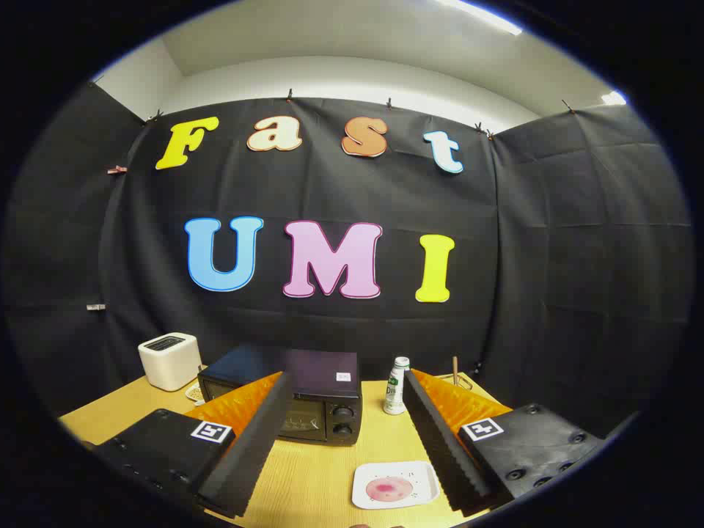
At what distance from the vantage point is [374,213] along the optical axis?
903 millimetres

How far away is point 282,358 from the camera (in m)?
0.491

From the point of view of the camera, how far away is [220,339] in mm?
768

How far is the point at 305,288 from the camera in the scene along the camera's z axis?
837mm

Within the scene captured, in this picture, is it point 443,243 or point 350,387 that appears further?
point 443,243

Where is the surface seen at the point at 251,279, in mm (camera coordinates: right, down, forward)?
(-362, 59, 808)

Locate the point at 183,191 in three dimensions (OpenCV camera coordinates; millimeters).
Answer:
(-700, -359, 780)

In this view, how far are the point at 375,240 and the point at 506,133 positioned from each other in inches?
41.49

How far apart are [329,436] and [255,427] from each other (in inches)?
16.29

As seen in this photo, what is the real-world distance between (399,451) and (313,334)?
1.843ft

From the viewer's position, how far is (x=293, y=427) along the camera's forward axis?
35.2 cm

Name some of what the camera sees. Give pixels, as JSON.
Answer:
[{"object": "white plate", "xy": [395, 486]}, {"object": "wooden table", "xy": [323, 477]}]

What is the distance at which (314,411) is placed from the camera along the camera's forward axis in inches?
13.63

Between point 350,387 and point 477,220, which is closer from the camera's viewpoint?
point 350,387

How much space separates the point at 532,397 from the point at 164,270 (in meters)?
1.677

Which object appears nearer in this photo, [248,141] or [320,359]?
[320,359]

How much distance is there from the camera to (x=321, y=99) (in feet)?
2.972

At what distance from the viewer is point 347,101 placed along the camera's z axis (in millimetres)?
937
